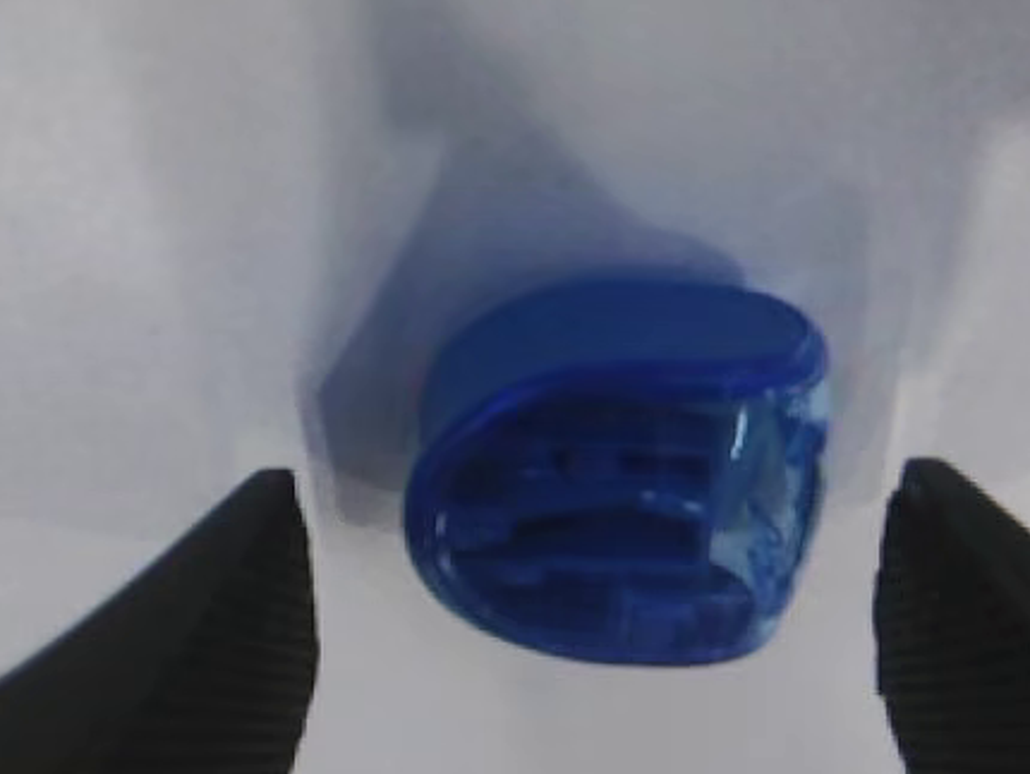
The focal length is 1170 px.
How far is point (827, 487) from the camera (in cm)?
12.9
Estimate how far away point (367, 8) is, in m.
0.102
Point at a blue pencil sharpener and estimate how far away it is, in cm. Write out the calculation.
Pixel: (619, 487)
Edges: (424, 453), (820, 487)
Size in the image = √((820 − 424)² + (487 − 453)²) = 397 px
Physical size ≈ 3.9 cm
Distance from the camera = focal length × physical size / size in the image = 1170 × 3.9 / 397 = 11.5 cm
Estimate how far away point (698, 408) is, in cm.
10.4
